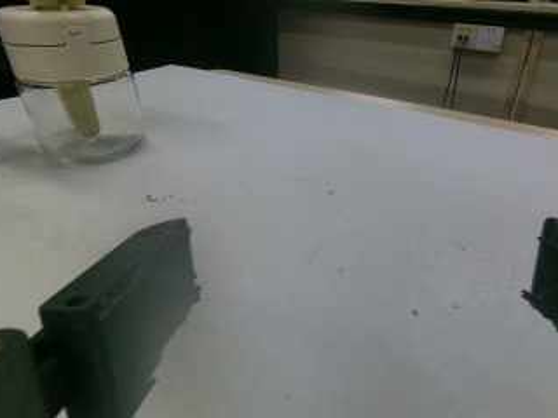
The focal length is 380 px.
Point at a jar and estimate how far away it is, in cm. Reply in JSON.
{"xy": [75, 87], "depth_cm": 28.3}
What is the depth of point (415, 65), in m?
1.483
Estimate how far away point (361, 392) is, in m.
0.147
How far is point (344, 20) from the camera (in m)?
1.532
